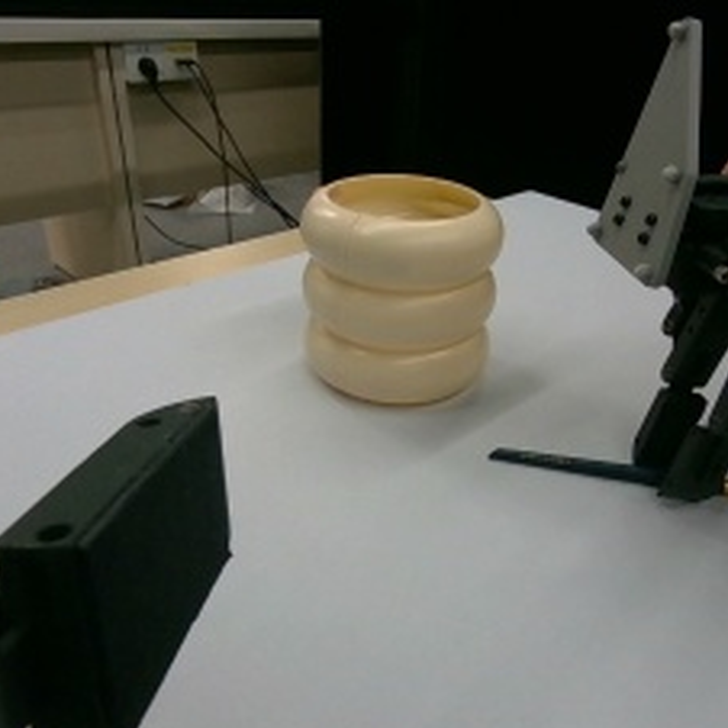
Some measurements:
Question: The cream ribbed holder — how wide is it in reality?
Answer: approximately 9.6 cm

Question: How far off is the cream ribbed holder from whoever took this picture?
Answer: approximately 31.8 cm

